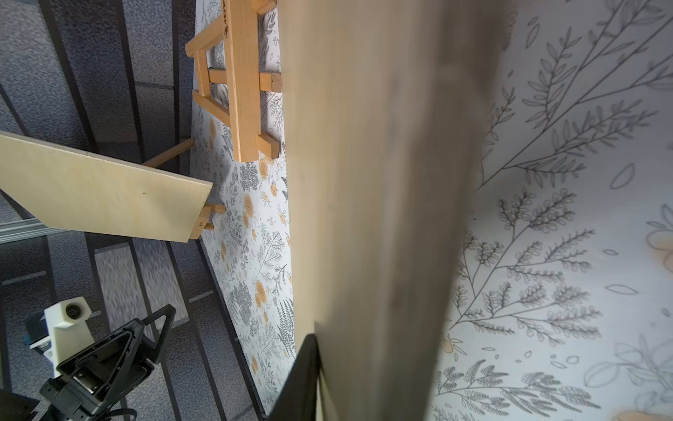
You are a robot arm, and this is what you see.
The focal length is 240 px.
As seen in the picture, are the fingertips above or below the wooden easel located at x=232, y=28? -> below
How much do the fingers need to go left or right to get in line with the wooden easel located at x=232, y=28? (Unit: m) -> left by 0.122 meters
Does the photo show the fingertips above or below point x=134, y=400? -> above
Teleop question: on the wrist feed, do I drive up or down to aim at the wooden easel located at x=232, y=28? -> up
